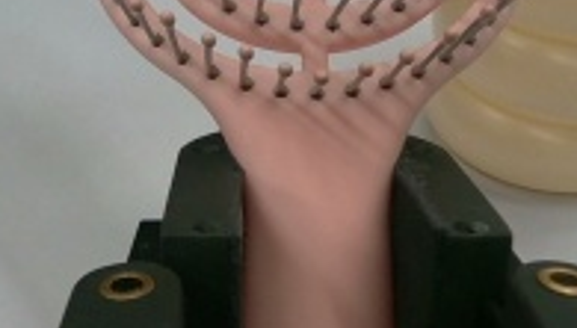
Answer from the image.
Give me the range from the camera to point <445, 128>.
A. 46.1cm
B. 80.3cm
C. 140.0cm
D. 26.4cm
D
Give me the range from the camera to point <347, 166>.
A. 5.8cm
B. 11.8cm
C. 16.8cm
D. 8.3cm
D
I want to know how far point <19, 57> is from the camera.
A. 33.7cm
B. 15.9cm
A
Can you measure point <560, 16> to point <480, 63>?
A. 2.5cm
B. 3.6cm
B
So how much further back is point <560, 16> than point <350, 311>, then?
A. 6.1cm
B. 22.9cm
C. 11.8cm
C
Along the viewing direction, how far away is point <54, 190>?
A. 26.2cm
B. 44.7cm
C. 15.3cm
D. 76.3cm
A
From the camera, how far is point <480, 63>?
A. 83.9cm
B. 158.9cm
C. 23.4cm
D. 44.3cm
C
